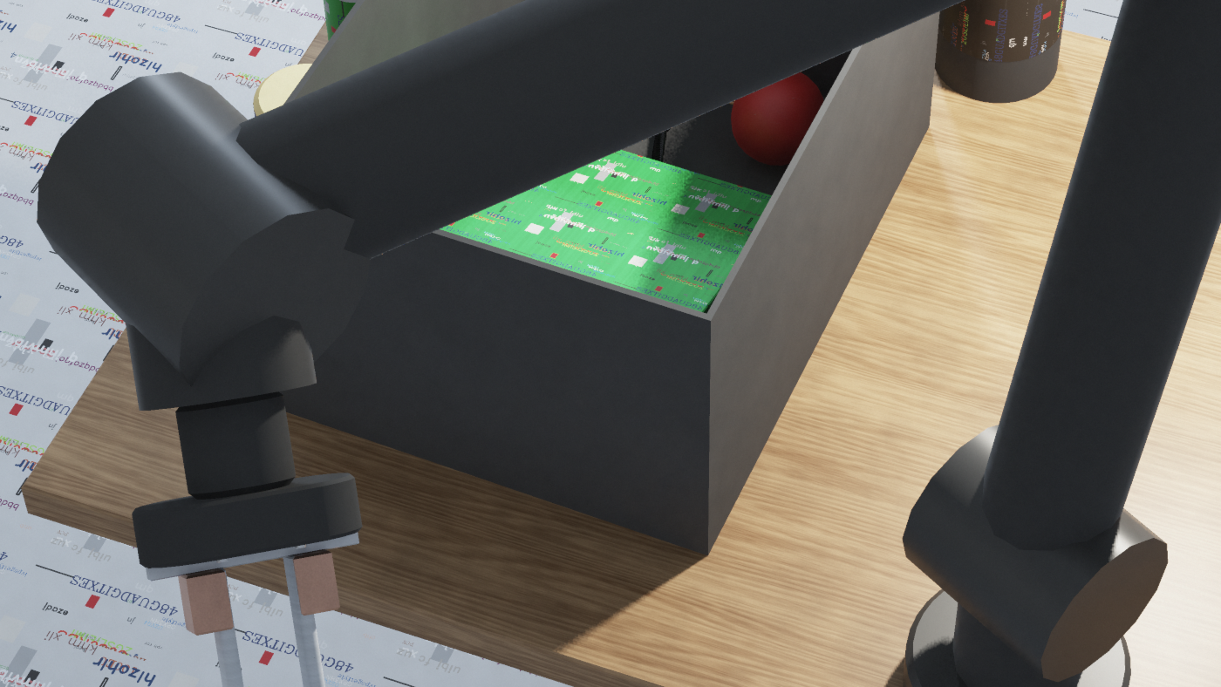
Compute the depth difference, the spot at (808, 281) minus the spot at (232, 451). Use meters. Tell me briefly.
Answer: 0.59 metres farther.
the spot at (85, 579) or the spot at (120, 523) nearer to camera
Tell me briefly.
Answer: That would be the spot at (120, 523).
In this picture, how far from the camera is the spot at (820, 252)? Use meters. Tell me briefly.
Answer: The depth is 1.86 metres.
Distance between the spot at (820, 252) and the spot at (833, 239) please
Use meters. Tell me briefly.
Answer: approx 0.03 metres
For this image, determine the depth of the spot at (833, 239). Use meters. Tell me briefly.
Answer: It's about 1.89 metres away.
